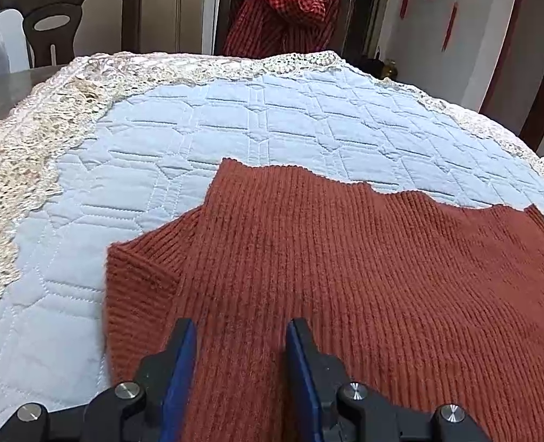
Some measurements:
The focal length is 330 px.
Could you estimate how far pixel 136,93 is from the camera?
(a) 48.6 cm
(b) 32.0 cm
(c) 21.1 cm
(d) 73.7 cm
b
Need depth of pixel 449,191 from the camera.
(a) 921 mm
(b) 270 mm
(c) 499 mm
b
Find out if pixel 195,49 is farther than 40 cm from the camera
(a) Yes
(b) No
a
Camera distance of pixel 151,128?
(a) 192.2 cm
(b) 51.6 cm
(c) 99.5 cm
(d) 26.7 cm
d
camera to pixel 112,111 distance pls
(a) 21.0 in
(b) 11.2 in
b
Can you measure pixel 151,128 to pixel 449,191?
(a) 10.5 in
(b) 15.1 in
a
